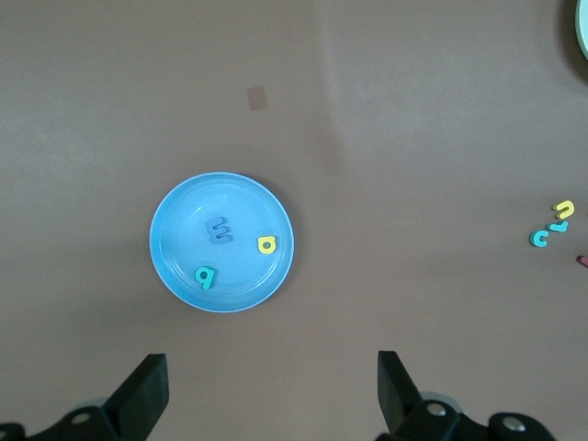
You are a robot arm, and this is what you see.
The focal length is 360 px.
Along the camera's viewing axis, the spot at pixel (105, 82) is 0.48 m out.
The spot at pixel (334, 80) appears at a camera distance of 0.49 m.
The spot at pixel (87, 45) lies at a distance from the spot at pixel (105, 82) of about 0.05 m.
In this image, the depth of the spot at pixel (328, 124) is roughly 0.49 m.
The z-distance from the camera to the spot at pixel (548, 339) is 0.55 m.
